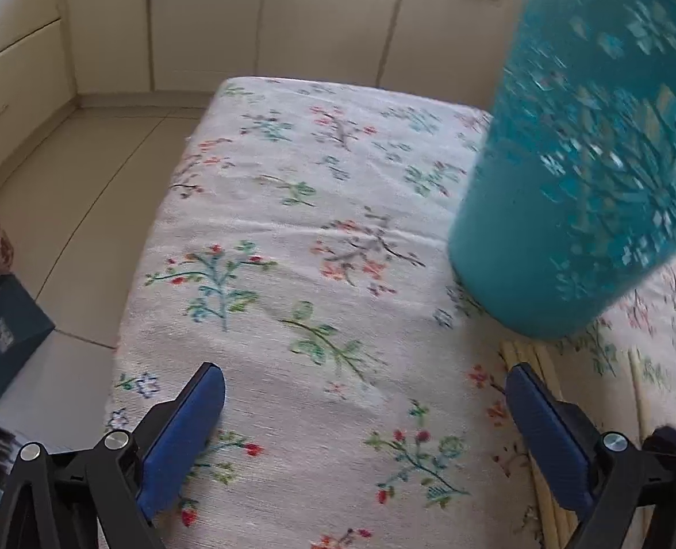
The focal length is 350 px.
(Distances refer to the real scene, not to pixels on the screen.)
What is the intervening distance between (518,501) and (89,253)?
0.832m

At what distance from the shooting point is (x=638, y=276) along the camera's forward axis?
4.27 inches

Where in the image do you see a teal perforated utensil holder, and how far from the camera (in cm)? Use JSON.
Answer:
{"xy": [619, 147], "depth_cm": 7.9}

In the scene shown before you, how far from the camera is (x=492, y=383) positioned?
140 mm

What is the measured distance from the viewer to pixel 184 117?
100.4 cm

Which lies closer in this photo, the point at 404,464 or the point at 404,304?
the point at 404,464

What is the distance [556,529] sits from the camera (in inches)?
3.78

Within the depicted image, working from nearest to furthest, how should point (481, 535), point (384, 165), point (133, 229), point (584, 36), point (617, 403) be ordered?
point (584, 36) → point (481, 535) → point (617, 403) → point (384, 165) → point (133, 229)

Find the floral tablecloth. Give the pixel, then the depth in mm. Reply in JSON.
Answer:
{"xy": [308, 239], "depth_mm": 173}

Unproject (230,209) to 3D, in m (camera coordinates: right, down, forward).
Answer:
(-0.056, -0.033, 0.175)

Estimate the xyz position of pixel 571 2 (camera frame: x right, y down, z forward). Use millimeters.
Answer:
(72, -86, 68)

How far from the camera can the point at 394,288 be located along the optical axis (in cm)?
16.4

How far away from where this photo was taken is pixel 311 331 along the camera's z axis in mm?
143

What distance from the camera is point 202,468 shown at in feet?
0.334

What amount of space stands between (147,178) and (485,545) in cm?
97.3

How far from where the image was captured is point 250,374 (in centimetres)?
12.7

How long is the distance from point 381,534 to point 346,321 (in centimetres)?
8.8

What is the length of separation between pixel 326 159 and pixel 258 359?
0.449ft

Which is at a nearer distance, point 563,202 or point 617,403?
point 563,202
